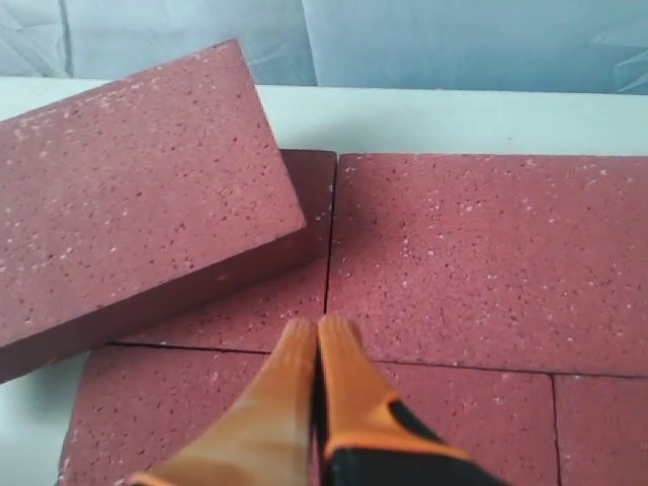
[request] Depth to the flat brick located at 253,304, please.
[reply] 26.8 centimeters
[request] How much further from the camera does the spot at pixel 595,119 appear to be than the spot at pixel 546,347?
[reply] 9.2 centimeters
[request] What depth would a depth sensor at the camera report for the spot at pixel 428,118?
[reply] 35.3 centimeters
[request] What distance separates the spot at pixel 540,321 from the camera?
[reply] 25.5 centimeters
[request] What depth would a depth sensor at the camera report for the spot at pixel 336,402?
[reply] 8.0 centimeters
[request] Find the distance between the spot at pixel 598,198 and the camera.
[reply] 27.7 centimeters
[request] Length of the straight line joining the flat brick located at 253,304 and the spot at pixel 540,321?
[reply] 14.8 centimeters
